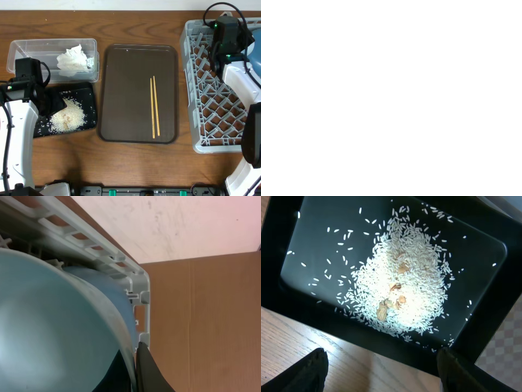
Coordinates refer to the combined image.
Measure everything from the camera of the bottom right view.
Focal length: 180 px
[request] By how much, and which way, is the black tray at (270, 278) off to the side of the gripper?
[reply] About 13.3 centimeters to the left, I think.
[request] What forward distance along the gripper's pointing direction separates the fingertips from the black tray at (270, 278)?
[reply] 12.9 centimeters more.
